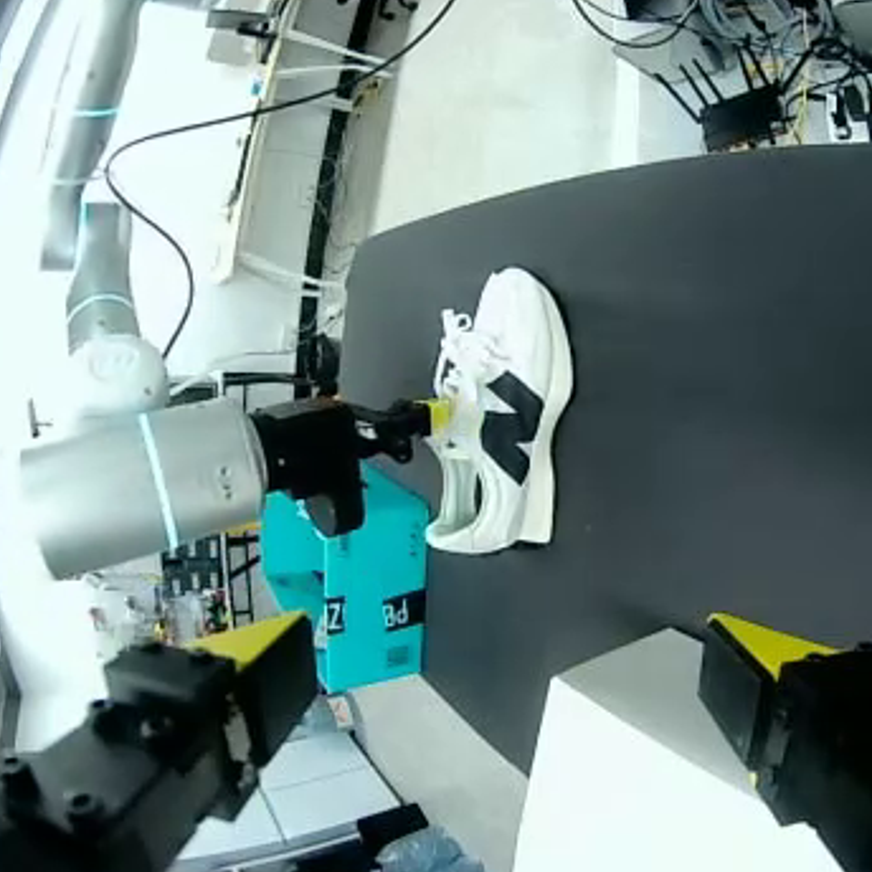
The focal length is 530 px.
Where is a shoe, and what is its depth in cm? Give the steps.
Position in the image: (508, 358)
Edges: (486, 551), (516, 268)
Apparent span = sqrt((516 - 486)^2 + (551 - 268)^2) = 285 px
Physical span ≈ 28.2 cm
Distance from the camera = focal length * physical span / apparent span = 530 * 28.2 / 285 = 52.4 cm
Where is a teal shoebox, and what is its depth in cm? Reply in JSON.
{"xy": [363, 581], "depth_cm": 68.7}
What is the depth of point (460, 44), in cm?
210.2
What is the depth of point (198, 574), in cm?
271.7
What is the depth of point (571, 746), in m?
0.319
